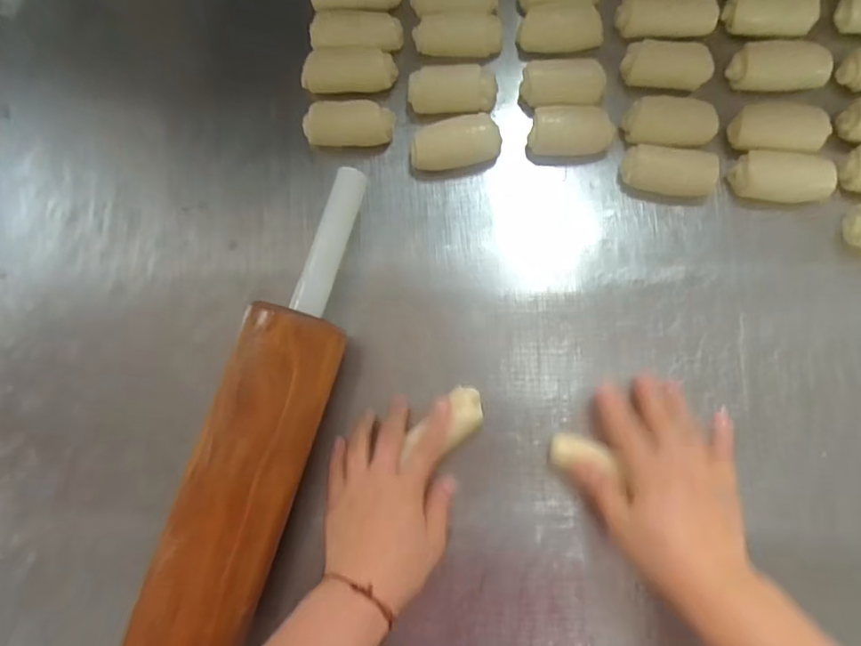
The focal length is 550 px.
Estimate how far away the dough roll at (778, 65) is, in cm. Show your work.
Endpoints: (727, 65), (833, 65)
Actual size: about 8.7 cm
Apparent size = 833 - 727 = 106 px
Distance = focal length * actual size / apparent size = 550 * 8.7 / 106 = 45.1 cm
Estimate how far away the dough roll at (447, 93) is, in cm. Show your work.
Endpoints: (407, 91), (497, 87)
Actual size: about 7.9 cm
Apparent size = sqrt((497 - 407)^2 + (91 - 87)^2) = 90 px
Distance = focal length * actual size / apparent size = 550 * 7.9 / 90 = 48.3 cm
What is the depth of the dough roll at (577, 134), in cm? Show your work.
Endpoints: (529, 131), (616, 131)
Actual size: about 7.4 cm
Apparent size = 616 - 529 = 87 px
Distance = focal length * actual size / apparent size = 550 * 7.4 / 87 = 46.8 cm
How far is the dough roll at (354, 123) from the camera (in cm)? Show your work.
Endpoints: (302, 123), (394, 123)
Actual size: about 8.0 cm
Apparent size = 394 - 302 = 92 px
Distance = focal length * actual size / apparent size = 550 * 8.0 / 92 = 47.8 cm
